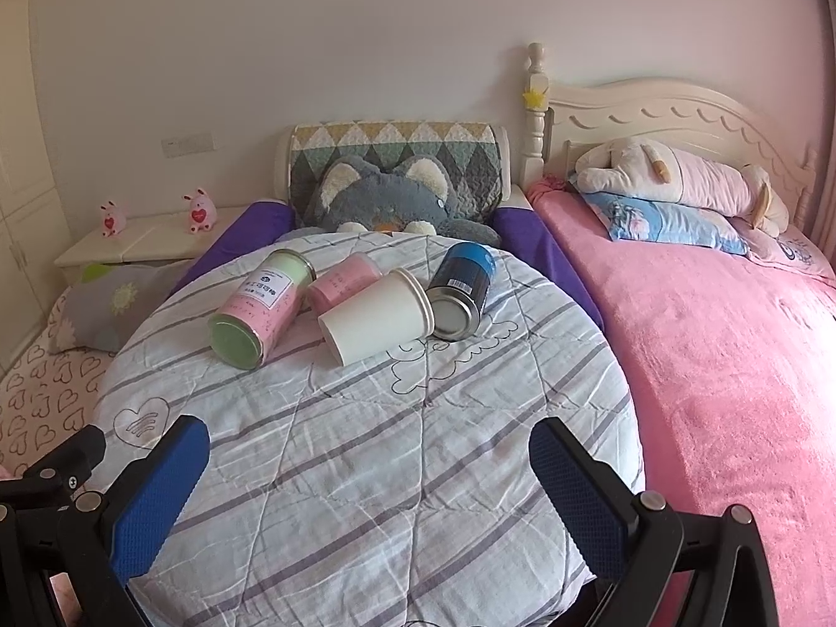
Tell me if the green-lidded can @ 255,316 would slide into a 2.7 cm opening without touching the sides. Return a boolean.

false

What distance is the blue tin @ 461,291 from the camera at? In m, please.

0.355

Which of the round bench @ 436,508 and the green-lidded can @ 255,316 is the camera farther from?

green-lidded can

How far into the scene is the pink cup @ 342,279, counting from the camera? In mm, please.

395

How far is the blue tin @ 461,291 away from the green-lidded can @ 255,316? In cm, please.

19.4

